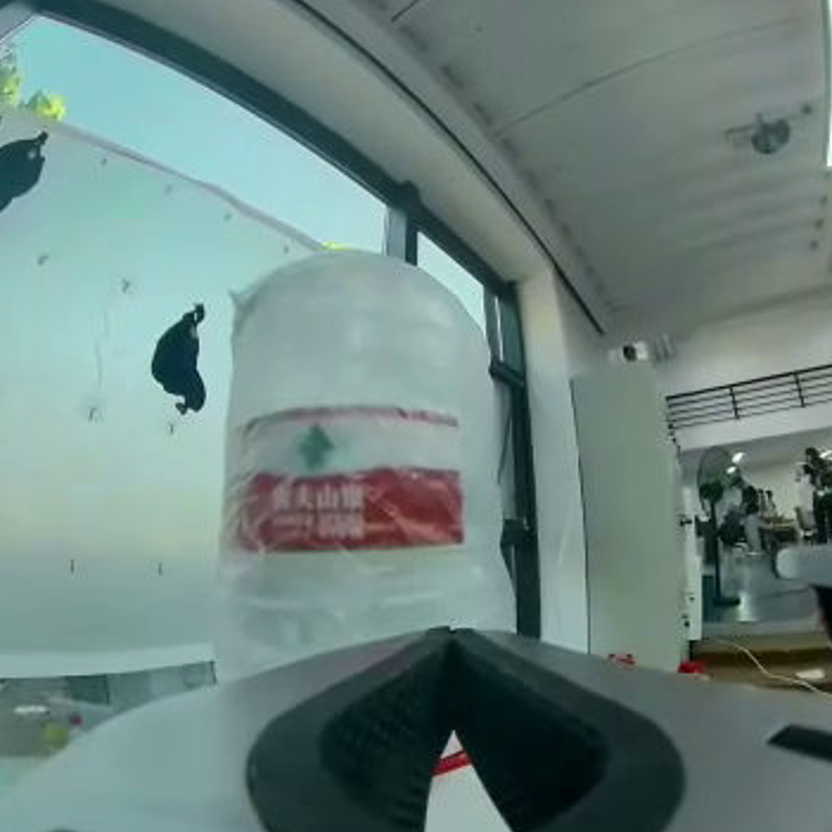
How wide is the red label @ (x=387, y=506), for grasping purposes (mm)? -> 51 mm wide.
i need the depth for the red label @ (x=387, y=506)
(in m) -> Depth: 0.240 m.
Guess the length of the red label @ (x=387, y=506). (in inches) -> Best guess, 6.5 in.
